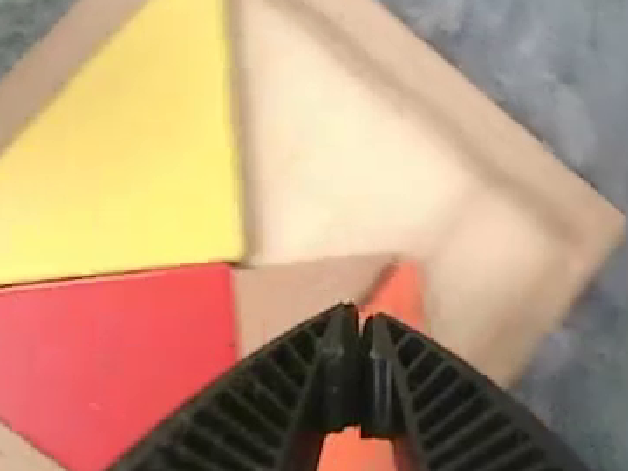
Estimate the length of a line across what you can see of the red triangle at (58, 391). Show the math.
Real size ≈ 3.6 cm
Edges: (47, 284), (67, 469)
Size in pixels = √((67 - 47)² + (469 - 284)²) = 186 px
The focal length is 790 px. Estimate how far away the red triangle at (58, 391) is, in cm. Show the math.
Depth = focal length · real size / size in pixels = 790 · 3.6 / 186 = 15.3 cm
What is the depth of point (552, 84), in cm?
19.0
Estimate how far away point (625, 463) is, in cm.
18.7
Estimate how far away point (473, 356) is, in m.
0.176
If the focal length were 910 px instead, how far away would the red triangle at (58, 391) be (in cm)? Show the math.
Depth = focal length · real size / size in pixels = 910 · 3.6 / 186 = 17.6 cm
